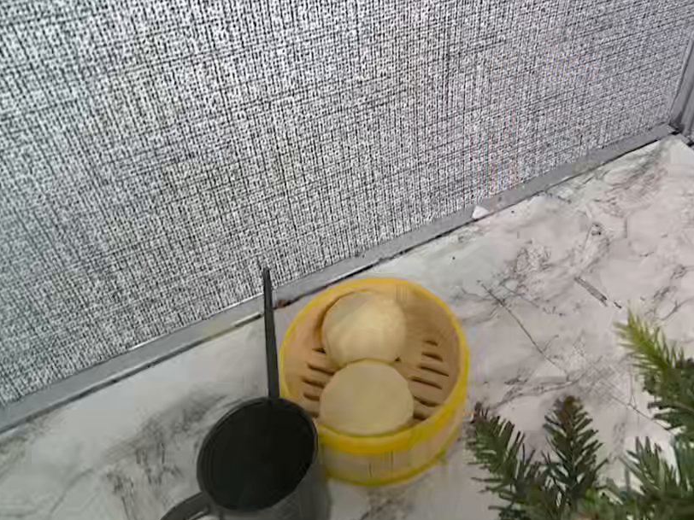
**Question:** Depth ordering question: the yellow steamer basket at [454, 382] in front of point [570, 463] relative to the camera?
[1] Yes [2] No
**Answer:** [2] No

